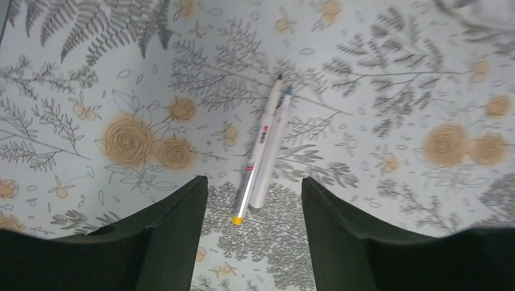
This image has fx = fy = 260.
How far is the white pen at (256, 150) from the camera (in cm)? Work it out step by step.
Real size ≈ 13.6 cm
Opposite edges: (235, 224), (279, 75)
Apparent size = sqrt((279 - 235)^2 + (224 - 75)^2) = 155 px
Depth = focal length * real size / apparent size = 260 * 13.6 / 155 = 22.8 cm
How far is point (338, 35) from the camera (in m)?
0.214
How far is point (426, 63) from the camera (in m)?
0.219
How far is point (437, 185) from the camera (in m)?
0.238
